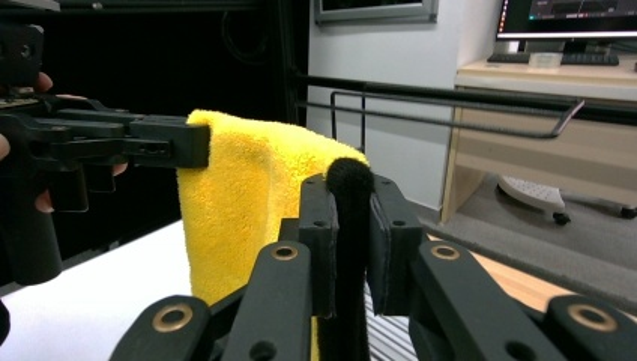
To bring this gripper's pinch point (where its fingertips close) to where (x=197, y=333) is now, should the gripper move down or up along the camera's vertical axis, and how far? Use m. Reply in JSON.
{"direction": "down", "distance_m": 0.017}

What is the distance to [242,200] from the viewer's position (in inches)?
7.24

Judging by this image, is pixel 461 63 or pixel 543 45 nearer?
pixel 461 63

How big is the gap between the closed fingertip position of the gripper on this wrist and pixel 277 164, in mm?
57

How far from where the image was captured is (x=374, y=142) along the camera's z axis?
168.5cm

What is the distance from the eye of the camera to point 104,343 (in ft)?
1.235

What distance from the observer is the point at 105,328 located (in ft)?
1.297

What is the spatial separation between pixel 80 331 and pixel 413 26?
1.444 metres

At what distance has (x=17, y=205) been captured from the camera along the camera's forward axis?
0.183 meters

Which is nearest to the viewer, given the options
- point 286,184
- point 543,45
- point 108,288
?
point 286,184

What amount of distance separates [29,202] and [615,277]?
1.712 metres

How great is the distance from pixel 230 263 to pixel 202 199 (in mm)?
43

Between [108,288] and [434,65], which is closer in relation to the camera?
[108,288]

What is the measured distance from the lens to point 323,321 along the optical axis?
9.0cm

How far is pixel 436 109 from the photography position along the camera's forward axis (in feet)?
4.633

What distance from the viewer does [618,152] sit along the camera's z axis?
3.554ft

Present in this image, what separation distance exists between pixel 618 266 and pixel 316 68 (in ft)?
5.292

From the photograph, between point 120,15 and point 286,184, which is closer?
point 286,184

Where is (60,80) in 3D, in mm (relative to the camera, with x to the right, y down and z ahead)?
(-851, -330, 1072)

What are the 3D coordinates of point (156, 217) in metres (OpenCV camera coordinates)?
(-0.819, 0.189, 1.657)

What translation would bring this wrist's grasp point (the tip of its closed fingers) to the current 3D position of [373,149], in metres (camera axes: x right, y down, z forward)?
(0.280, -0.165, 1.595)

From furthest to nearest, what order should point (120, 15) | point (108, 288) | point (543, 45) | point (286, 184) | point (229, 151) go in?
point (543, 45) → point (120, 15) → point (108, 288) → point (229, 151) → point (286, 184)

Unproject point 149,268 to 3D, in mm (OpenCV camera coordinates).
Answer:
(-256, 134, 494)

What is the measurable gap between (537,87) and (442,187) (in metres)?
0.568

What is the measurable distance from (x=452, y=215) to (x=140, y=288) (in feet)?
5.065

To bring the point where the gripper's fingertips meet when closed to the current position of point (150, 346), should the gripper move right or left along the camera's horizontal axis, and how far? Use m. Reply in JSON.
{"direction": "left", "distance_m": 0.033}

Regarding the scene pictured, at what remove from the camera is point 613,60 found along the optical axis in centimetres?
116.8
